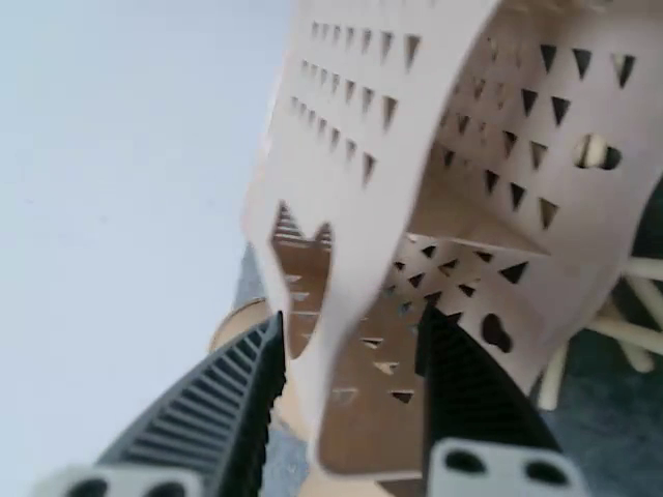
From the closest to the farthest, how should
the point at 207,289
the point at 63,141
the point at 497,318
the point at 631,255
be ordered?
1. the point at 631,255
2. the point at 497,318
3. the point at 63,141
4. the point at 207,289

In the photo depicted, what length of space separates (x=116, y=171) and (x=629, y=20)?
1.157ft

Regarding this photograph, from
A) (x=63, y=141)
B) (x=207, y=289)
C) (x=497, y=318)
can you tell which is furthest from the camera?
(x=207, y=289)

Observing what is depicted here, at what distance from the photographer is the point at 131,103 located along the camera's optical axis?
371mm

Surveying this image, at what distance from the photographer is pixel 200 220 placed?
41.9cm

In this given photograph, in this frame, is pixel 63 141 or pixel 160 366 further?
pixel 160 366

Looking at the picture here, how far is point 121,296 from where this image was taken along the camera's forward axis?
1.344ft

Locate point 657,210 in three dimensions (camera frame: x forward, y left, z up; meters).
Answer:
(0.144, -0.101, 0.012)

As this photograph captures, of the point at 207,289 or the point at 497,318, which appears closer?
the point at 497,318

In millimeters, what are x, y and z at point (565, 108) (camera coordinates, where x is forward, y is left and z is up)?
(176, -89, 52)

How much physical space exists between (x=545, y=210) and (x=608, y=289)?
3.8cm

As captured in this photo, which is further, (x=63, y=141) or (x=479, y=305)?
(x=63, y=141)

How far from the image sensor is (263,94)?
412 mm

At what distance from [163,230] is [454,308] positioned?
287 millimetres

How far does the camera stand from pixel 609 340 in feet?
0.490

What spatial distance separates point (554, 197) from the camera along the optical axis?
0.173m

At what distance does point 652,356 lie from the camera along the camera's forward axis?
0.138 meters

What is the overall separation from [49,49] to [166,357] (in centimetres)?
27.3

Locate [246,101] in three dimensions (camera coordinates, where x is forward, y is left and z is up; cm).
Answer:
(40.7, 7.1, 12.7)

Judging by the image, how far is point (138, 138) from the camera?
1.247ft

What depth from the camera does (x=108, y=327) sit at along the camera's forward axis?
0.412 metres

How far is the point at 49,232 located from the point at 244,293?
0.167 m

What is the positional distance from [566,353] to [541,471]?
0.328ft
